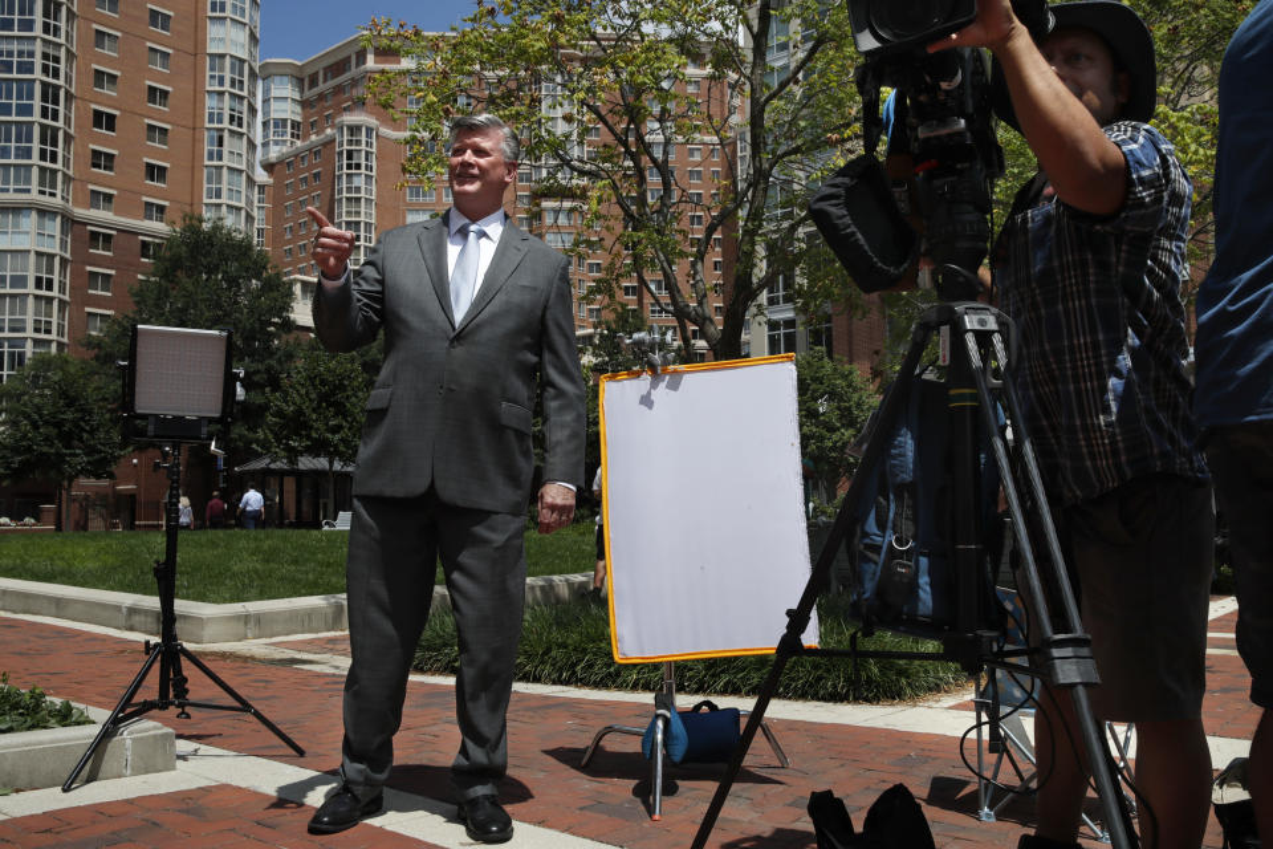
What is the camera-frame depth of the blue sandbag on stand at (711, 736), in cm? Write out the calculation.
Opposite edges: (677, 720), (741, 720)
Physical size parallel to the image plane: about 25.1 cm
Size in the image = 741 - 677 = 64 px
Focal length: about 1040 px
Depth = focal length * physical size / size in the image = 1040 * 25.1 / 64 = 407.9 cm
